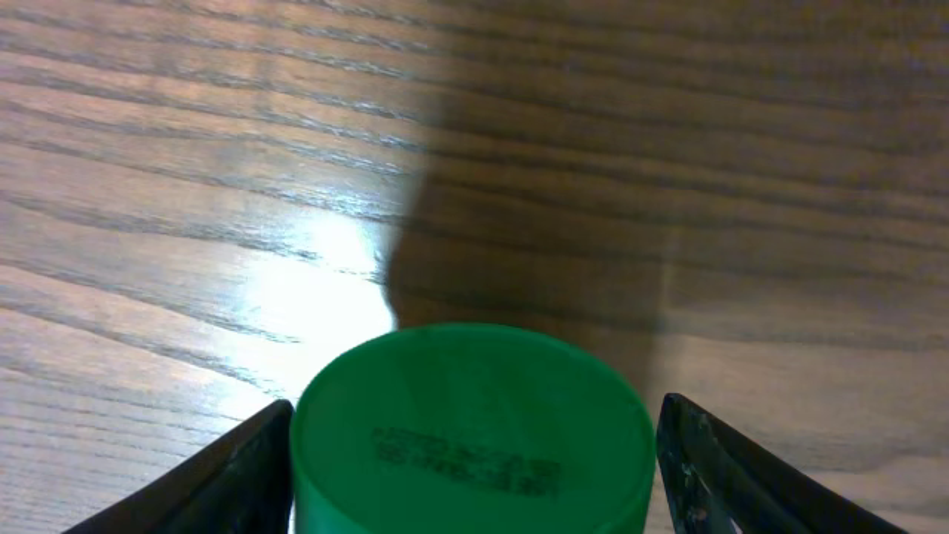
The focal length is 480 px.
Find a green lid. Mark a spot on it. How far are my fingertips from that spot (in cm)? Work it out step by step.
Where the fingertips would meet: pixel (469, 441), depth ≈ 9.5 cm
Green lid: pixel (472, 430), depth ≈ 8.5 cm
Forward = object depth − fingertip depth = 8.5 − 9.5 = -1.0 cm
Right of the fingertips ≈ 0.1 cm
Down from the fingertips ≈ -0.6 cm
Distance = √(forward² + right² + down²) = √((-1.0)² + 0.1² + (-0.6)²) = 1.2 cm
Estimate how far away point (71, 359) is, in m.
0.137
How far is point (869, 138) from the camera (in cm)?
10.1
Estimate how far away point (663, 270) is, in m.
0.114
